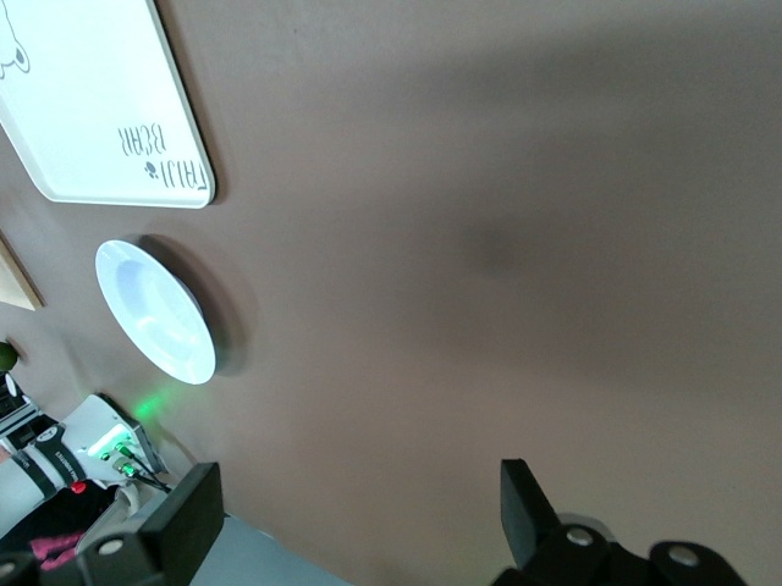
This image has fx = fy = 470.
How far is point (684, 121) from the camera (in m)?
0.248
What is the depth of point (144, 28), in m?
0.413
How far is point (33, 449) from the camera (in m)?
0.913
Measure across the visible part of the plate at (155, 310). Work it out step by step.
Real size ≈ 21.7 cm
Edges: (99, 246), (213, 374)
Size in the image = √((213 - 99)² + (374 - 246)²) = 171 px
